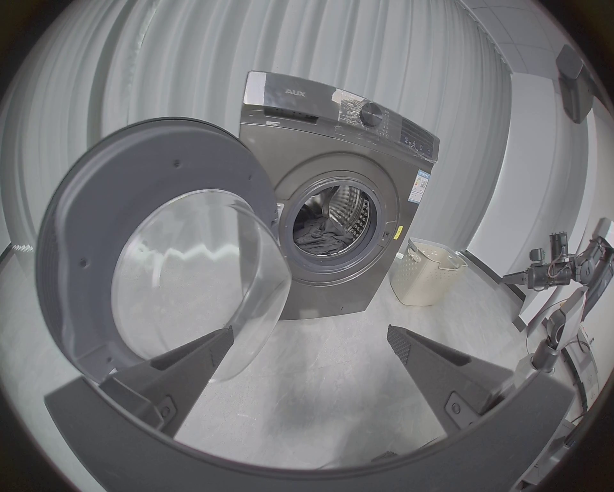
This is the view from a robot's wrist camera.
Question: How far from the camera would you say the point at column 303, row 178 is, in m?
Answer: 0.400m.

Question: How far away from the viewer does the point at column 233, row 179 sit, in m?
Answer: 0.217m.

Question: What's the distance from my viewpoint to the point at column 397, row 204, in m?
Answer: 0.499m.

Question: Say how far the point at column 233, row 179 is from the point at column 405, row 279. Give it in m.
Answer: 1.016m.

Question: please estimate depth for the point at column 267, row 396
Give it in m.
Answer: 0.429m.

